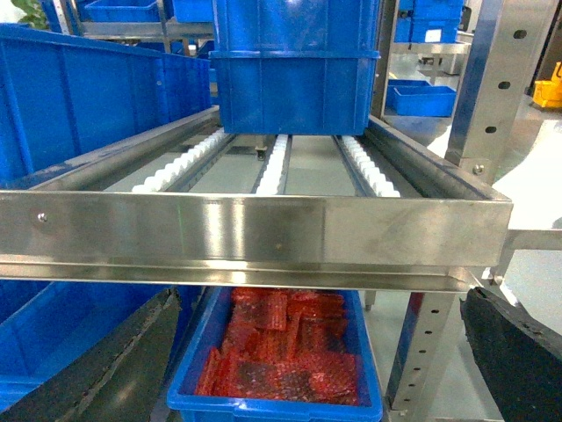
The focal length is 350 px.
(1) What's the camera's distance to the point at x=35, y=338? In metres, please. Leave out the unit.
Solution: 0.801
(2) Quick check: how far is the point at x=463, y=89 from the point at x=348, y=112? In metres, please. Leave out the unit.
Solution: 0.355
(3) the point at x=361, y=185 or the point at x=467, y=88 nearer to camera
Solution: point at x=467, y=88
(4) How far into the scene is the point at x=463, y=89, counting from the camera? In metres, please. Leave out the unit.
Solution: 0.411
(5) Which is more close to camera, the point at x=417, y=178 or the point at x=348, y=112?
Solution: point at x=417, y=178
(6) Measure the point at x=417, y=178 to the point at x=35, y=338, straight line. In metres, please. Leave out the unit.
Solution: 0.876
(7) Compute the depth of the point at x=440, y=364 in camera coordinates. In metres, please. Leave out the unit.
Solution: 0.689
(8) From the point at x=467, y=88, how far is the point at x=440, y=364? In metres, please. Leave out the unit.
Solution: 0.530
